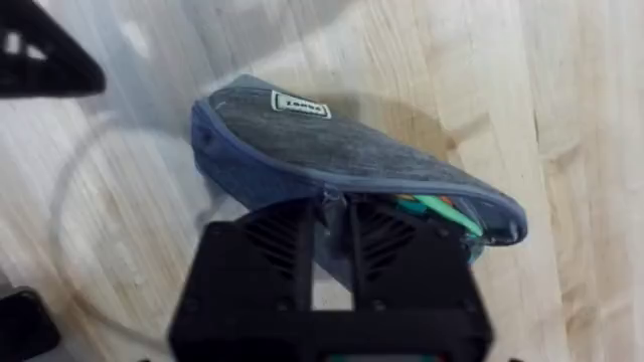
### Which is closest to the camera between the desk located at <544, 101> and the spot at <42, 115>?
The spot at <42, 115>.

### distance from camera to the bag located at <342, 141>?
8.3 inches.

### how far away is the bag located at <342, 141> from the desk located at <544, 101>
8.7 inches.

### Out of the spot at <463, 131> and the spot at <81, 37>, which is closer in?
The spot at <81, 37>.

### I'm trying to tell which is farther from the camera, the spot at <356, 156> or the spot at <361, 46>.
The spot at <361, 46>.

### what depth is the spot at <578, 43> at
12.6 inches.

